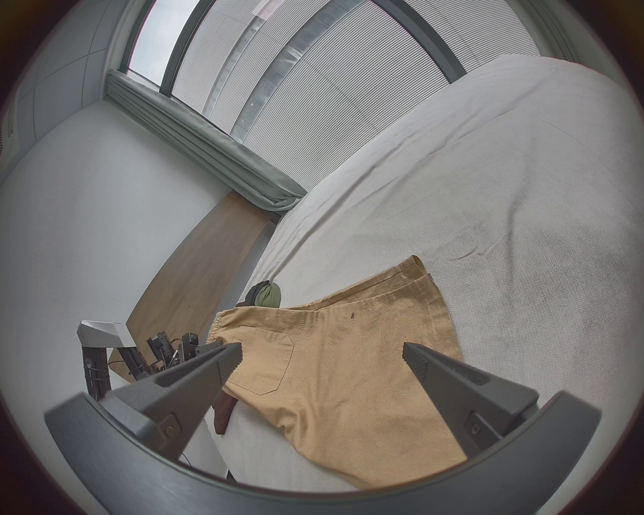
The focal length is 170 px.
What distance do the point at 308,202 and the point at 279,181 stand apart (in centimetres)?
37.6

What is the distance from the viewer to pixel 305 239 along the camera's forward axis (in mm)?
647

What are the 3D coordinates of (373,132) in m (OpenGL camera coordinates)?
(0.327, 0.790, -0.927)

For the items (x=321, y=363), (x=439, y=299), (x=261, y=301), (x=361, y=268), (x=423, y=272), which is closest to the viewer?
(x=439, y=299)

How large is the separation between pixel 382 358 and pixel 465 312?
109 millimetres

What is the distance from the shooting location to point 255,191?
4.020 ft

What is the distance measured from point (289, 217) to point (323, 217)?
2.001ft

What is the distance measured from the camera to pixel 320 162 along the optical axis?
3.760ft

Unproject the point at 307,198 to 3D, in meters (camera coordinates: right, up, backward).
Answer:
(-0.095, 0.407, -1.147)

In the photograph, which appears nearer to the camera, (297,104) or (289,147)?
(297,104)

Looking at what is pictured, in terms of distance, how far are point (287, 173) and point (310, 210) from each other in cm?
60.7

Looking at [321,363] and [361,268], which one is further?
[361,268]

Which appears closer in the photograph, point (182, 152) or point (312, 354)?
point (312, 354)

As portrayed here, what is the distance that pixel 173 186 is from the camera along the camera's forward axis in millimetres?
958

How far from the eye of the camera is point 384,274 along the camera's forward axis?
25.5 centimetres

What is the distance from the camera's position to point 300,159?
45.39 inches

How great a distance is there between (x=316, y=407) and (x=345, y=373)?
6.7 centimetres

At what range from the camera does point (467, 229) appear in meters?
0.189

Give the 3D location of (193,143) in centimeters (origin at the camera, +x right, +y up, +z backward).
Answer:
(-96.4, 86.1, -97.2)

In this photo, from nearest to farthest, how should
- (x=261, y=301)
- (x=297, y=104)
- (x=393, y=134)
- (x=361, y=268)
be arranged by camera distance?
1. (x=361, y=268)
2. (x=261, y=301)
3. (x=393, y=134)
4. (x=297, y=104)

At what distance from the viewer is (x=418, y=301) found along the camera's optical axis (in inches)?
7.48

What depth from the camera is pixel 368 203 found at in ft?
1.451

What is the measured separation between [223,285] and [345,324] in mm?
943
